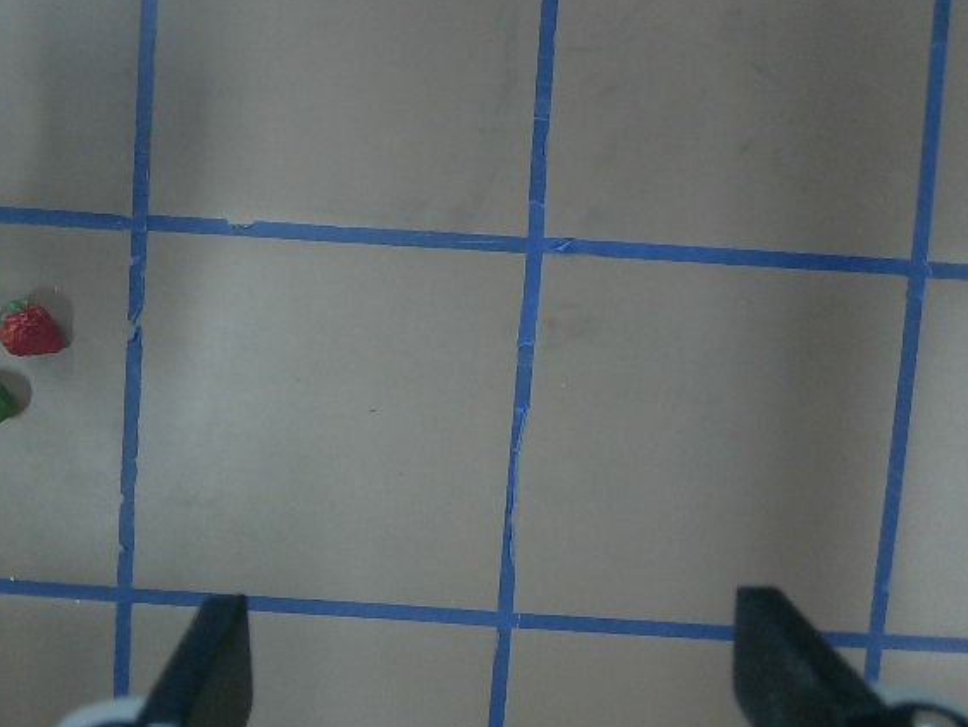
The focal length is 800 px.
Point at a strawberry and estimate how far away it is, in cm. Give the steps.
Pixel: (28, 329)
Edge pixels: (6, 345), (50, 316)
Size in the image = sqrt((50 - 6)^2 + (345 - 316)^2) = 53 px
Real size ≈ 3.0 cm
Distance from the camera = focal length * real size / size in the image = 800 * 3.0 / 53 = 45.3 cm
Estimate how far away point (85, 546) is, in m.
0.51
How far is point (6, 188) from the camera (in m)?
0.49
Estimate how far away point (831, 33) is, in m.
0.48
